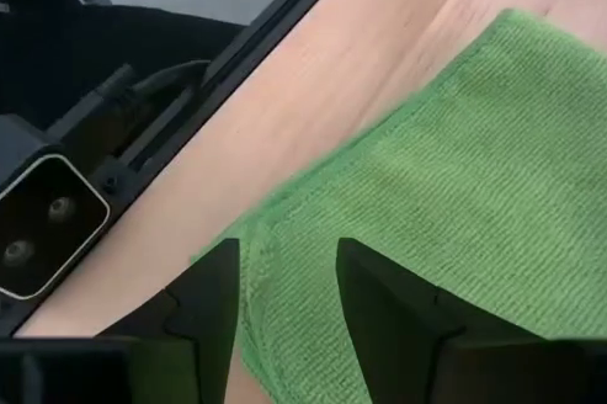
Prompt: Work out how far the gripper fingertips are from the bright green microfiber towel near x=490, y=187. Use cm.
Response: 9.6 centimetres.

